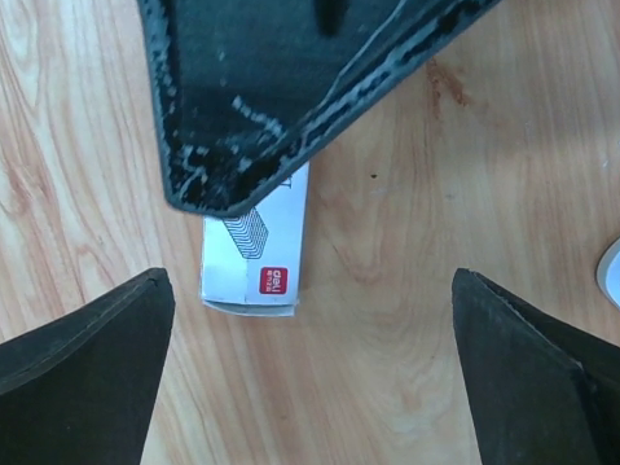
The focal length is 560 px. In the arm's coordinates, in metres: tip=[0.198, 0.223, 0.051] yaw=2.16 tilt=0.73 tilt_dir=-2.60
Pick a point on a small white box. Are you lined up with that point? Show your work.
Small white box: pixel (251, 241)
Going straight down, the gripper lands at: (291, 266)
Offset right in the image: about -0.011 m
Offset up in the image: about 0.009 m
Image right, in the arm's axes = (cos(yaw), sin(yaw)) = (cos(2.16), sin(2.16)) = (-0.556, 0.831)
Image up, in the arm's axes = (-sin(yaw), cos(yaw)) = (-0.831, -0.556)
Move = offset right * image right + offset up * image up = -0.011 * (-0.556, 0.831) + 0.009 * (-0.831, -0.556) = (-0.001, -0.014) m
Target = tip + move = (0.198, 0.223) + (-0.001, -0.014) = (0.197, 0.209) m
Length of the move = sqrt((-0.001)^2 + (-0.014)^2) = 0.014 m
Lined up (within 0.02 m)? 0.014 < 0.02, so yes
